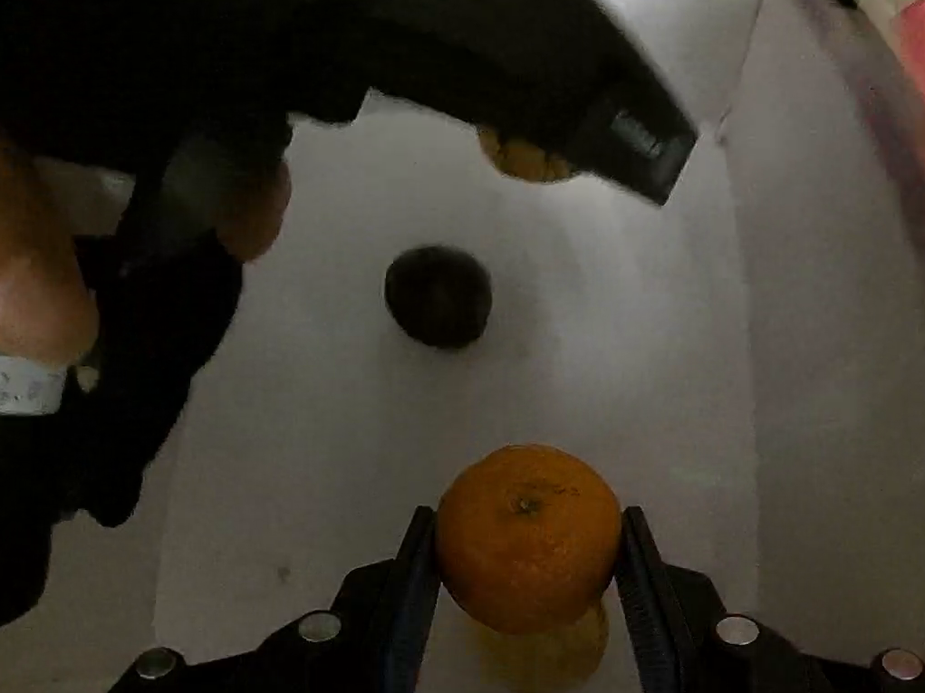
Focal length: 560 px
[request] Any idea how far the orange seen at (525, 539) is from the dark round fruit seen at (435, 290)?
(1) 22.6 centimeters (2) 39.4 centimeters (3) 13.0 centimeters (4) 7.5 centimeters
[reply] 3
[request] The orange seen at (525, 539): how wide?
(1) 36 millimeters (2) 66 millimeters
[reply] 1
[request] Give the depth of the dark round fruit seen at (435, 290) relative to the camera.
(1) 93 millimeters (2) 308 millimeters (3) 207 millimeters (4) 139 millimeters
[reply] 3
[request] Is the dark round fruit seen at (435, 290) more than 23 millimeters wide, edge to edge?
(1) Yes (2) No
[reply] 1
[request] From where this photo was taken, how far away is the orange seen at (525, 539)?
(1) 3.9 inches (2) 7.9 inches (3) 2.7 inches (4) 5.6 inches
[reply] 1
